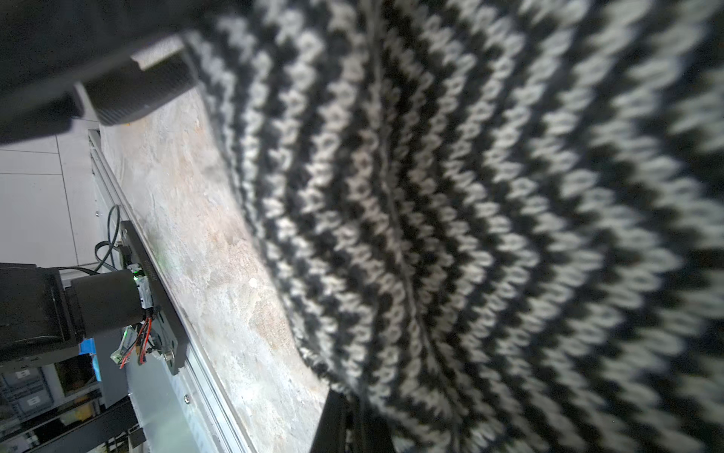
Question: depth from camera for the spot at <134, 249>
Tell me briefly.
Answer: I'd estimate 0.317 m.

Question: Camera-to-spot at <161, 413> range? Tell me briefly.
Answer: About 0.402 m.

Question: how far apart the spot at <98, 169> and the spot at <378, 433>
Tell me briefly.
Answer: 0.611 m or so.

